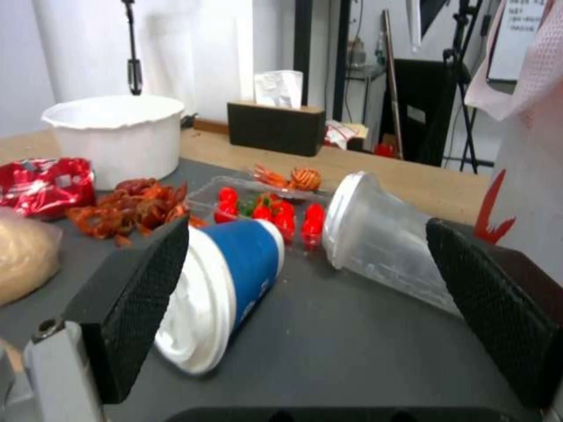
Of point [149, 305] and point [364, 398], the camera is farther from point [364, 398].
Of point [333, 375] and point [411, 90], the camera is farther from point [411, 90].
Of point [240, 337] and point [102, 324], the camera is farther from point [240, 337].
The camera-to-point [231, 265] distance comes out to 0.225 metres.
